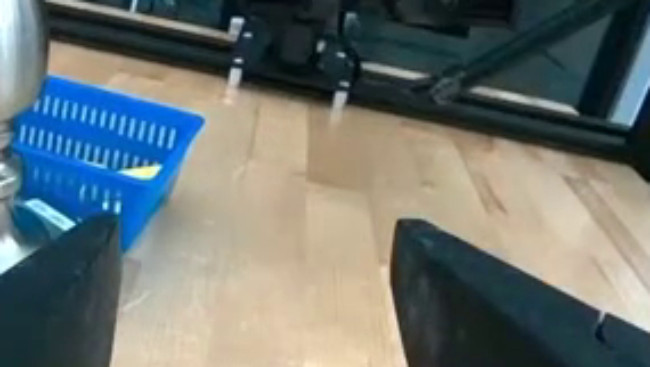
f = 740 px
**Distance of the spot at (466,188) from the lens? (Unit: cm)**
It's roughly 64.5 centimetres from the lens.

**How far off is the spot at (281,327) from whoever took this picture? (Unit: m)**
Roughly 0.403 metres.

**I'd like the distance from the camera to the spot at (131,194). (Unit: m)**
It's roughly 0.389 metres from the lens.

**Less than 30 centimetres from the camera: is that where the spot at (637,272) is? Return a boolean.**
false

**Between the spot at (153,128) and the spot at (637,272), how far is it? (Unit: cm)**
Around 36.2 centimetres, point to point.

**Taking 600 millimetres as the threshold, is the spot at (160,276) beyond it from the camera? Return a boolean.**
false

